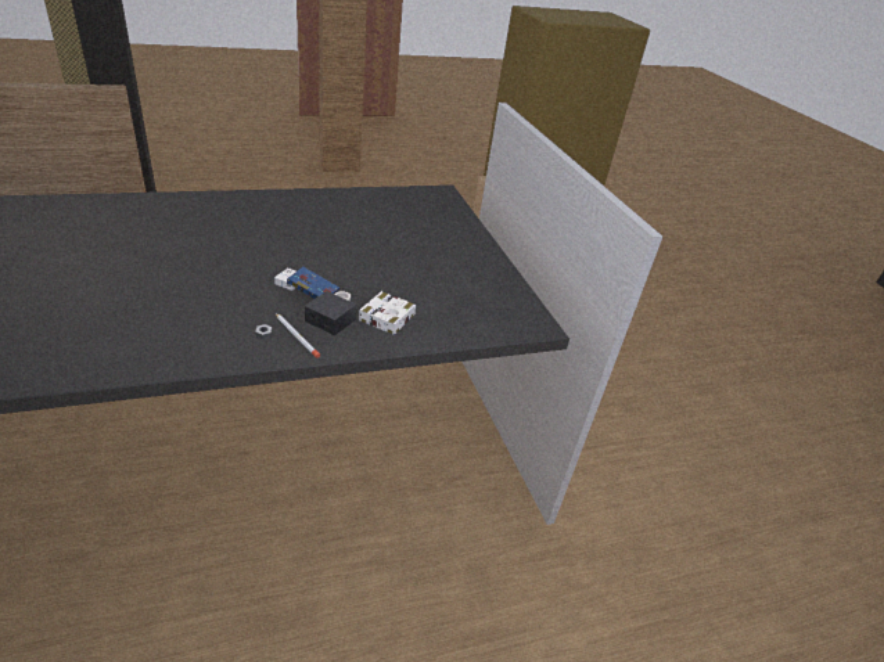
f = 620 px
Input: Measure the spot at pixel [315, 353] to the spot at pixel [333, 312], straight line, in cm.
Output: 9.5 centimetres
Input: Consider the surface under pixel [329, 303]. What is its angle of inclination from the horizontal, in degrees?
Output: 0 degrees
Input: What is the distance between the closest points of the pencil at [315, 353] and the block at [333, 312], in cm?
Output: 3.1 centimetres
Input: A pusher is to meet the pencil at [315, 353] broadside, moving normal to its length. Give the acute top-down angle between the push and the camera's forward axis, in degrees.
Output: 50 degrees
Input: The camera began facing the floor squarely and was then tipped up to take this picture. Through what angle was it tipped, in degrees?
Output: 54 degrees
